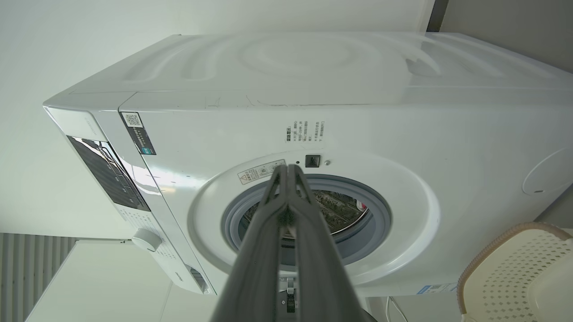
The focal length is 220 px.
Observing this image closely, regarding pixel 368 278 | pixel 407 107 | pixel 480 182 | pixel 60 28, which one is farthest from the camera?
pixel 60 28

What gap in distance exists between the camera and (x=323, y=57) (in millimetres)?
427

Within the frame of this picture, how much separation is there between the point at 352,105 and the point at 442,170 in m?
0.18

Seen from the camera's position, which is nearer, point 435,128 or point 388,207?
point 435,128

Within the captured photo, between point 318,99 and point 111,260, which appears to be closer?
point 318,99

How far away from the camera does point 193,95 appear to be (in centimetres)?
28.4

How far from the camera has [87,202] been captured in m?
1.19

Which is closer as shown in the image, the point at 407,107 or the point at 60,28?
the point at 407,107

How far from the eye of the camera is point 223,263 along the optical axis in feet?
1.75

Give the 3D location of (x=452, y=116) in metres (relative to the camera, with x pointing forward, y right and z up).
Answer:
(0.262, 0.204, 0.051)

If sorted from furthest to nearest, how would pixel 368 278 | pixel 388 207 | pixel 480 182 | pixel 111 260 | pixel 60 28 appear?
pixel 111 260, pixel 60 28, pixel 368 278, pixel 388 207, pixel 480 182

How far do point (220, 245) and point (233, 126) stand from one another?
32.5 centimetres

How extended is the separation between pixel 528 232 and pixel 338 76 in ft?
1.28

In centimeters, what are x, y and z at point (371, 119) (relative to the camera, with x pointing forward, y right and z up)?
(26.4, 10.4, 4.8)

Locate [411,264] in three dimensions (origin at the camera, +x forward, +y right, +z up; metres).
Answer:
(0.502, 0.295, -0.249)

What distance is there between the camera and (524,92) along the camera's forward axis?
281mm

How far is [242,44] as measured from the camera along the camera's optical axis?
1.716ft

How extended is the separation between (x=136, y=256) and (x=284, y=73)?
162.6cm

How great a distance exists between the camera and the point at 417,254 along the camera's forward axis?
47.2 cm

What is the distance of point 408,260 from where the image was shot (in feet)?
1.61

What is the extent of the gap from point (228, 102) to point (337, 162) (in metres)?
0.18

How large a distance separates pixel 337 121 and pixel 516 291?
576 mm

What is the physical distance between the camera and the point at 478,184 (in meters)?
0.34
